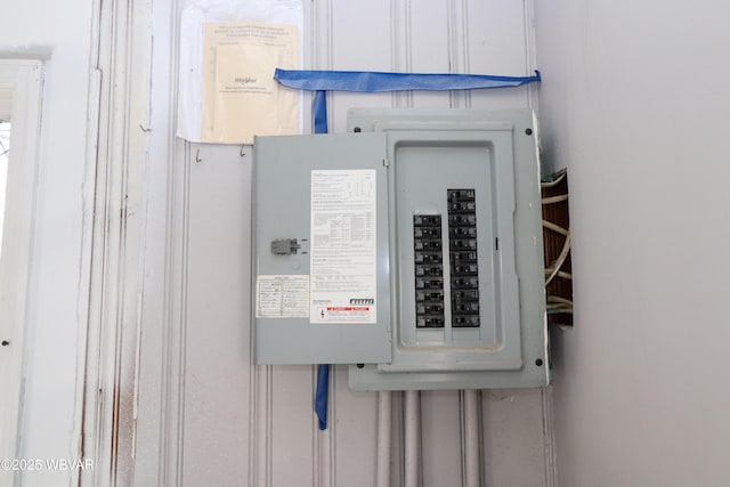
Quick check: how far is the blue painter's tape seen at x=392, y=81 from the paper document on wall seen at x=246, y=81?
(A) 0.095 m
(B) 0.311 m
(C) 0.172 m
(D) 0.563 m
B
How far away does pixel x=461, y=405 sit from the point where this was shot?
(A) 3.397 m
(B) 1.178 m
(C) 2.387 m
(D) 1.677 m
B
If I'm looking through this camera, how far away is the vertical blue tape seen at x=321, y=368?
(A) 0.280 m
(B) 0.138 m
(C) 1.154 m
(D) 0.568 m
C
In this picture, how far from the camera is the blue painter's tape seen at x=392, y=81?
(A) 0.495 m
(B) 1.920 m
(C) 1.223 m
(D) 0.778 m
C
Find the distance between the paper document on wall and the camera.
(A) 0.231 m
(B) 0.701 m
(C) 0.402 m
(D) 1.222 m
D
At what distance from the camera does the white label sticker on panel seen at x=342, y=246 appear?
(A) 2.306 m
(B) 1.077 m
B
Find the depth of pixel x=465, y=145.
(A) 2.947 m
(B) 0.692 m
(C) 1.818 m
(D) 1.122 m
D
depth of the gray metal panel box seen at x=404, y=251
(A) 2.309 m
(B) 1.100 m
B
